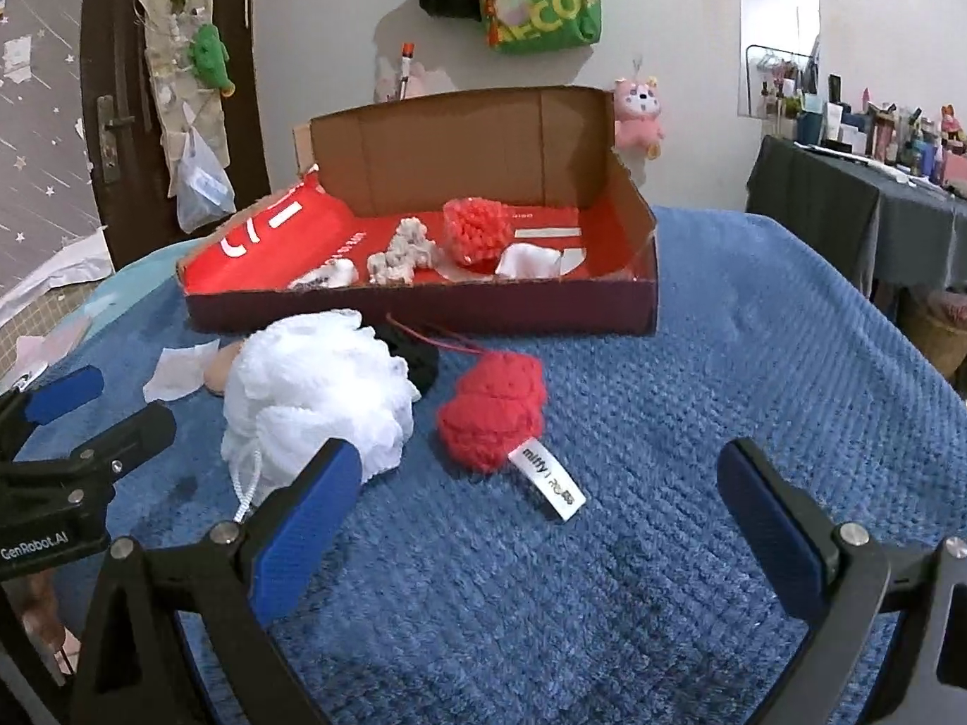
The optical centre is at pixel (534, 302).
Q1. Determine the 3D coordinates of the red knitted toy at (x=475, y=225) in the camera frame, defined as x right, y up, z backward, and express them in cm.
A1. (-4.6, 6.9, -31.2)

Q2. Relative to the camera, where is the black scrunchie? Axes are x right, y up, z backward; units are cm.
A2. (-5.9, -1.9, -21.5)

